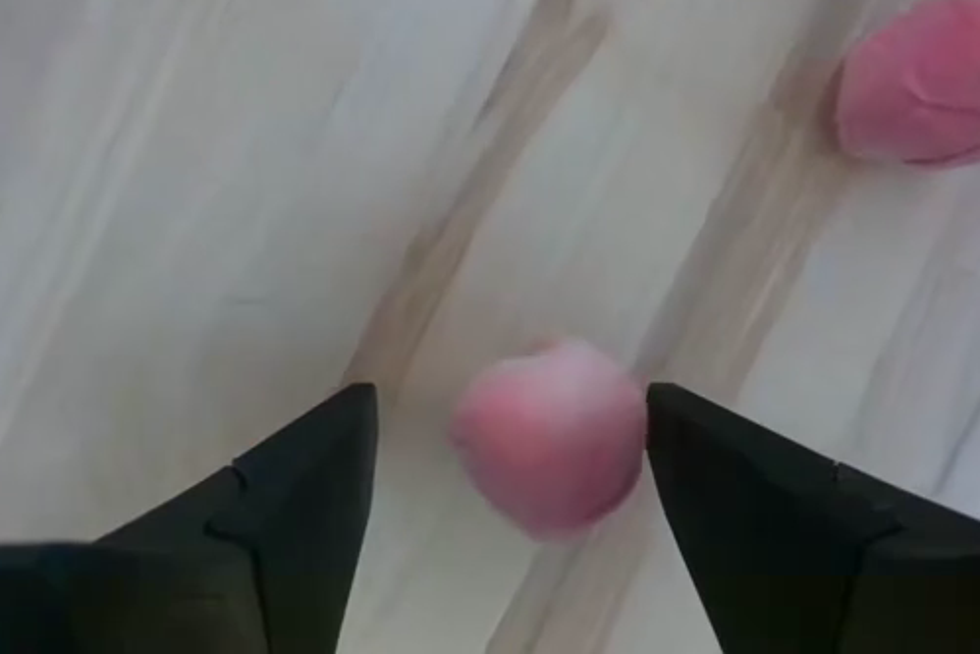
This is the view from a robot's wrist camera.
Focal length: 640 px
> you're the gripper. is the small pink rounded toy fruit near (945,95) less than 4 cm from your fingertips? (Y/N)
N
